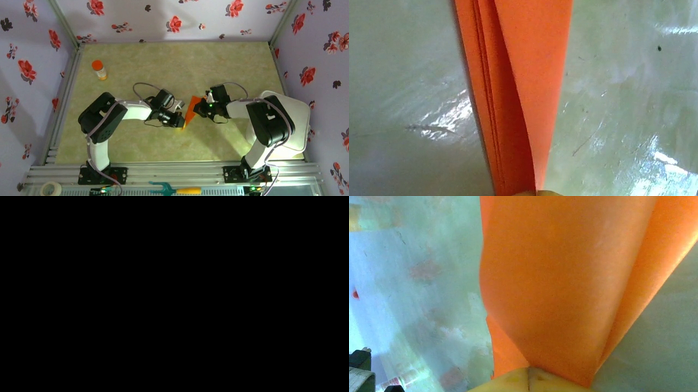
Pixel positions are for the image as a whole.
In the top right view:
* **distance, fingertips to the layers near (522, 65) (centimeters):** 4
